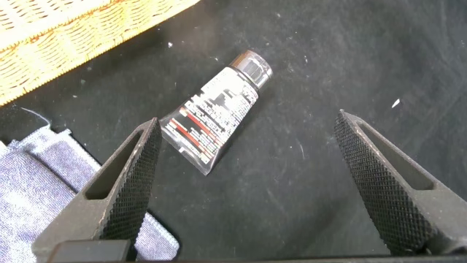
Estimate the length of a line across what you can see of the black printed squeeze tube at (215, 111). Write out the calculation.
True size ~ 13.1 cm
Edges: (180, 151), (263, 59)
Size in pixels = sqrt((263 - 180)**2 + (151 - 59)**2) = 124 px
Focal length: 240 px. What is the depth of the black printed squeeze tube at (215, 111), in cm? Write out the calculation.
Depth = focal length * true size / size in pixels = 240 * 13.1 / 124 = 25.4 cm
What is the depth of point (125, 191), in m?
0.08
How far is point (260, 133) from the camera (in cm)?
27.2
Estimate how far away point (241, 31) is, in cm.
30.2
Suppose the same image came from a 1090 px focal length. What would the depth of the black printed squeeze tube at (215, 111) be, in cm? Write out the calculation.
Depth = focal length * true size / size in pixels = 1090 * 13.1 / 124 = 115.2 cm
